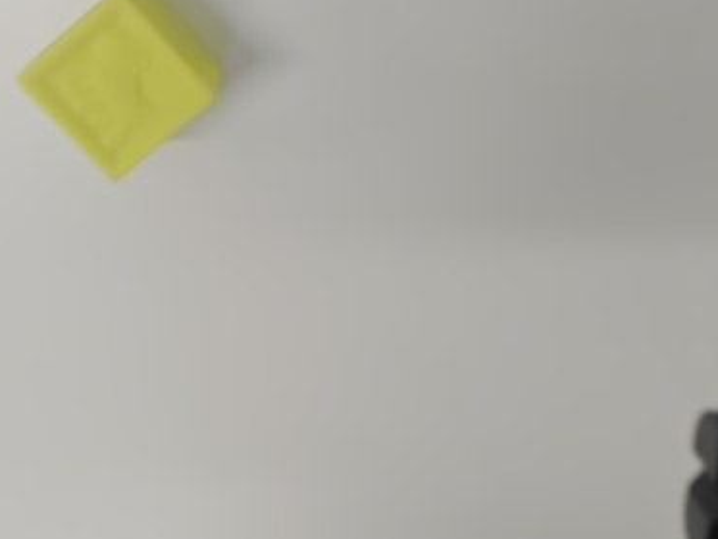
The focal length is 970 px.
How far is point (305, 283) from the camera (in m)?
0.451
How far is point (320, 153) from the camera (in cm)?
43.1
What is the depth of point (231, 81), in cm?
41.9
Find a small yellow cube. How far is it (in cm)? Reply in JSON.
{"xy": [122, 74], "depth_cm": 36.9}
